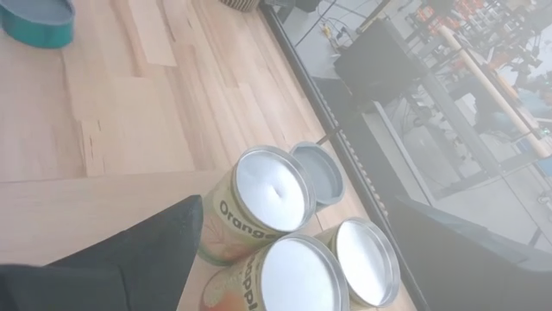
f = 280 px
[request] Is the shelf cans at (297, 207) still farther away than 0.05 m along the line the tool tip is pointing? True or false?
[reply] true
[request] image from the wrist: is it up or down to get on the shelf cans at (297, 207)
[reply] down
